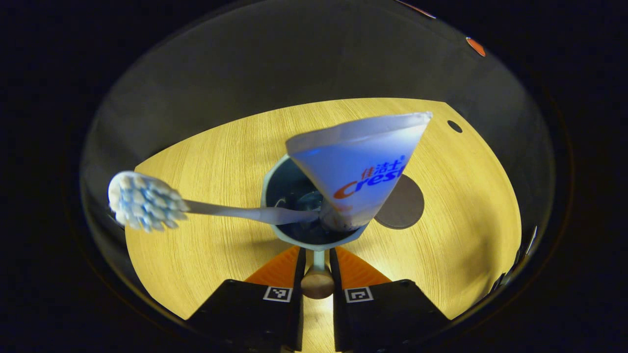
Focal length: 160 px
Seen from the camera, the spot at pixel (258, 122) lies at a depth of 0.304 meters.
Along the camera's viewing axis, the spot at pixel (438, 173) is 0.228 meters out.
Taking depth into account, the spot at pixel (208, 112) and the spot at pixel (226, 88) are 0.079 meters apart.
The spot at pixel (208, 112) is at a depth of 0.260 meters.
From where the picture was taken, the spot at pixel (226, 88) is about 0.224 meters away.
